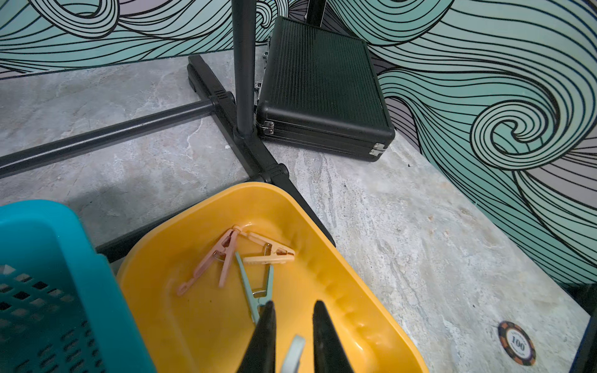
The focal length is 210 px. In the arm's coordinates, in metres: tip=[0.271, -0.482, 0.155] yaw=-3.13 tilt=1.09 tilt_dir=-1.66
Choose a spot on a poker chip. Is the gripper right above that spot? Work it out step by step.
Poker chip: at (515, 341)
Going straight down, the gripper lands at: (269, 330)
Offset right in the picture ≈ 0.290 m
Offset up in the picture ≈ -0.009 m
Picture right, in the arm's axes = (cos(yaw), sin(yaw)) = (cos(-3.13), sin(-3.13)) = (-1.000, -0.012)
Picture up, in the arm's axes = (-sin(yaw), cos(yaw)) = (0.012, -1.000)
Move = offset right × picture right + offset up × picture up = 0.290 × (-1.000, -0.012) + (-0.009) × (0.012, -1.000) = (-0.290, 0.006) m
Goal = tip + move = (0.271, -0.482) + (-0.290, 0.006) = (-0.019, -0.476) m
Distance to move = √((-0.290)² + 0.006²) = 0.290 m
Lined up (within 0.02 m)? 0.290 ≥ 0.02, so no
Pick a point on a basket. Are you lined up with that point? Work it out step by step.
Basket: at (67, 323)
Going straight down, the gripper lands at: (269, 330)
Offset right in the picture ≈ -0.178 m
Offset up in the picture ≈ 0.003 m
Picture right, in the arm's axes = (cos(yaw), sin(yaw)) = (cos(-3.13), sin(-3.13)) = (-1.000, -0.012)
Picture up, in the arm's axes = (-sin(yaw), cos(yaw)) = (0.012, -1.000)
Move = offset right × picture right + offset up × picture up = -0.178 × (-1.000, -0.012) + 0.003 × (0.012, -1.000) = (0.178, -0.001) m
Goal = tip + move = (0.271, -0.482) + (0.178, -0.001) = (0.449, -0.483) m
Distance to move = √(0.178² + (-0.001)²) = 0.178 m
Lined up (within 0.02 m)? 0.178 ≥ 0.02, so no
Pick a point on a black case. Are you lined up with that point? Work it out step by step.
Black case: at (322, 109)
Going straight down, the gripper lands at: (269, 330)
Offset right in the picture ≈ 0.056 m
Offset up in the picture ≈ 0.253 m
Picture right, in the arm's axes = (cos(yaw), sin(yaw)) = (cos(-3.13), sin(-3.13)) = (-1.000, -0.012)
Picture up, in the arm's axes = (-sin(yaw), cos(yaw)) = (0.012, -1.000)
Move = offset right × picture right + offset up × picture up = 0.056 × (-1.000, -0.012) + 0.253 × (0.012, -1.000) = (-0.053, -0.254) m
Goal = tip + move = (0.271, -0.482) + (-0.053, -0.254) = (0.218, -0.736) m
Distance to move = √((-0.053)² + (-0.254)²) = 0.259 m
Lined up (within 0.02 m)? 0.259 ≥ 0.02, so no
